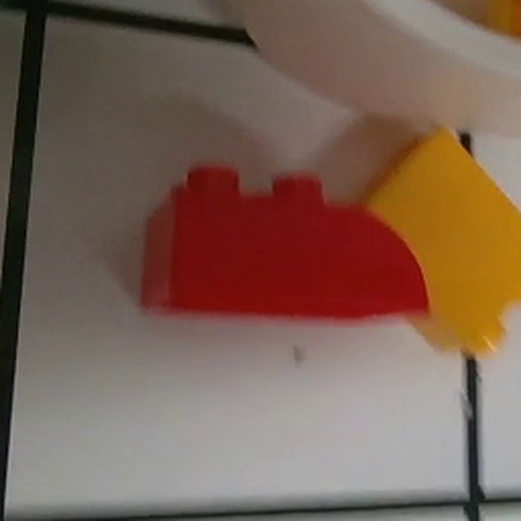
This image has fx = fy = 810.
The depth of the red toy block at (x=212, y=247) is 14 centimetres.
